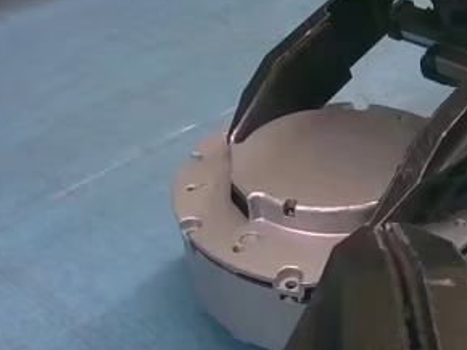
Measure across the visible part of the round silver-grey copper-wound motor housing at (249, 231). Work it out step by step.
Real span: about 7.2 cm
Edge pixels: (203, 300), (335, 106)
Span in pixels = sqrt((335 - 203)^2 + (300 - 106)^2) = 235 px
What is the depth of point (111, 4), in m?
0.456
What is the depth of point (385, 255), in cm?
8.2
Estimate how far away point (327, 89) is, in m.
0.212
